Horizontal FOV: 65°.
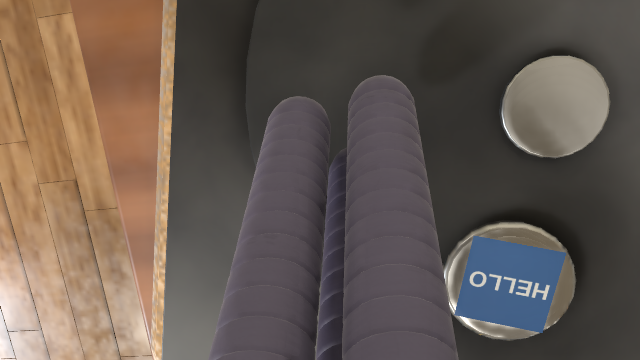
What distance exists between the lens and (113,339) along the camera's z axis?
1.182 meters

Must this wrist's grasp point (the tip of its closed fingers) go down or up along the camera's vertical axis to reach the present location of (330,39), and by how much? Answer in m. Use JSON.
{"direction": "up", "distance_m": 0.029}

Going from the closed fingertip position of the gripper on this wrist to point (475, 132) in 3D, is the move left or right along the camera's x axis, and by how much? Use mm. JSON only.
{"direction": "right", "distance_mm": 43}

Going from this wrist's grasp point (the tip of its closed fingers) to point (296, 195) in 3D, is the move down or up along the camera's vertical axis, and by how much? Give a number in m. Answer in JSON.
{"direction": "down", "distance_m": 0.020}

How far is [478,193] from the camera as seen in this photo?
0.167 metres

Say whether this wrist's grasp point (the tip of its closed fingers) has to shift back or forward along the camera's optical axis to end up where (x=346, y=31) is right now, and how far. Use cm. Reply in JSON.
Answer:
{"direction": "forward", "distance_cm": 2.1}

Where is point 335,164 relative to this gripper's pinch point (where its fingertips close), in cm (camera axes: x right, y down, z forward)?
(-0.3, 1.2, -0.4)

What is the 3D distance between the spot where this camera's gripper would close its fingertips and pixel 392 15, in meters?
0.043

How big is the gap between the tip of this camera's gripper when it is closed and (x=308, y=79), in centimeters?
3.3

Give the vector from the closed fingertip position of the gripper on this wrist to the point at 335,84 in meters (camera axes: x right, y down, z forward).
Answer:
(-0.002, -0.015, 0.026)

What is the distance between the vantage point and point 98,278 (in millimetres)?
1146

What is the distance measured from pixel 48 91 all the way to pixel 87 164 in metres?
0.170

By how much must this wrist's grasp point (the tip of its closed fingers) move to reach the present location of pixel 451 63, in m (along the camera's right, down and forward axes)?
(0.034, -0.021, 0.019)

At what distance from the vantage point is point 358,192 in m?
0.093

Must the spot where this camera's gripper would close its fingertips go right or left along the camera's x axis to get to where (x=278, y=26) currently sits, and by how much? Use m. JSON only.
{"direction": "left", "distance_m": 0.021}

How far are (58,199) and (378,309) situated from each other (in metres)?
1.197

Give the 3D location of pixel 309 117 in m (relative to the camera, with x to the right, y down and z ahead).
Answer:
(-0.003, -0.015, 0.122)

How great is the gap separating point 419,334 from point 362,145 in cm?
4.6

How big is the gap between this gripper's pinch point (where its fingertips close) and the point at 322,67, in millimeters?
33

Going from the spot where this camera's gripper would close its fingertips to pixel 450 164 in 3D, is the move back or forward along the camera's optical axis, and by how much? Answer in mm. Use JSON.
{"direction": "forward", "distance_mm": 27}
